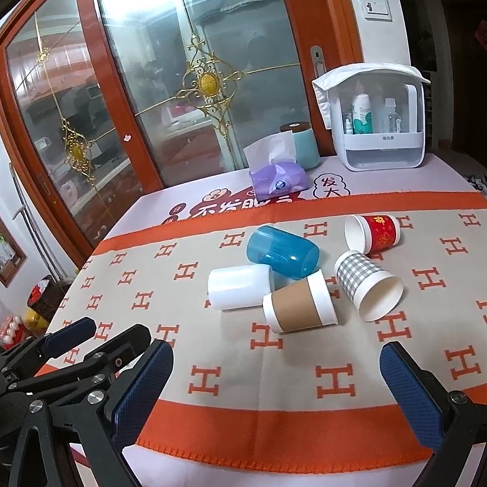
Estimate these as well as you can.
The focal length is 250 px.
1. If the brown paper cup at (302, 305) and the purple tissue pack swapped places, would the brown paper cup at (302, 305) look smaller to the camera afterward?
yes
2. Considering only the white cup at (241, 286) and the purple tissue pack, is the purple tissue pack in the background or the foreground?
the background
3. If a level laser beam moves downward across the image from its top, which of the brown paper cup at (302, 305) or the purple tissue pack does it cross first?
the purple tissue pack
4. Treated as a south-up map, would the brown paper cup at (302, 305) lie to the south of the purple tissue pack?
no
